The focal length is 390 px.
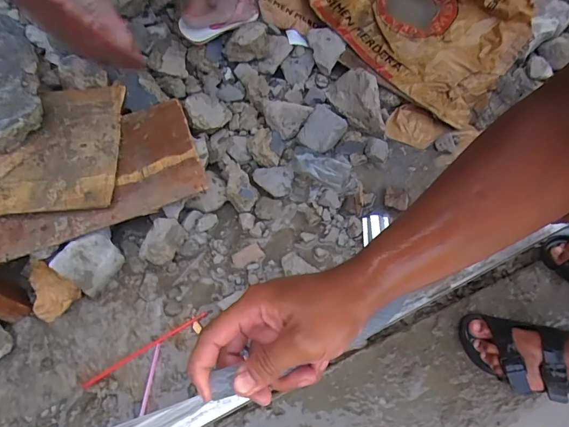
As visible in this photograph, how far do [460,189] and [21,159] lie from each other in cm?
84.7

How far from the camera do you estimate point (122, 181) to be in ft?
2.622

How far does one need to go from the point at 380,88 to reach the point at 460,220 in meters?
0.747

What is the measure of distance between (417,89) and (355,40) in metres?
0.211

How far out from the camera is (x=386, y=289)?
291 mm

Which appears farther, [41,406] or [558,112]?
[41,406]

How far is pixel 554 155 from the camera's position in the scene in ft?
0.963

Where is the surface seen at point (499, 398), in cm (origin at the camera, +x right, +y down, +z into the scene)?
(35.3, 30.3, 63.5)

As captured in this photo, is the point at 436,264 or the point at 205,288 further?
the point at 205,288

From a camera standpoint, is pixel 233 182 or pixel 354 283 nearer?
pixel 354 283

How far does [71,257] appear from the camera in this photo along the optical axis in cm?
76.1

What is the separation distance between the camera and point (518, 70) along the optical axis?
1.029 meters

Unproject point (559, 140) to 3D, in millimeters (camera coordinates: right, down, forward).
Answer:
(208, -55, 292)

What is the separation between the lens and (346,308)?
0.271 m

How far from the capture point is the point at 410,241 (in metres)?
0.304

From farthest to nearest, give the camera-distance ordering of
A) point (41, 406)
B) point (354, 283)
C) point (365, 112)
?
point (365, 112), point (41, 406), point (354, 283)

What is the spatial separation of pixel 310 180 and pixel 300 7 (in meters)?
0.511

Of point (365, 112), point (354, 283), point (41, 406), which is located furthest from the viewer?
point (365, 112)

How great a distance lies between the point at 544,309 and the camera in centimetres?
70.5

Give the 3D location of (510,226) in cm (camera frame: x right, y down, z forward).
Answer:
(17.4, 1.0, 29.8)

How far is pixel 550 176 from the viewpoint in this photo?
0.293 meters

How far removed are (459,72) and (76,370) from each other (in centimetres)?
109.4

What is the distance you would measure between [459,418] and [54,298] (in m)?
0.770
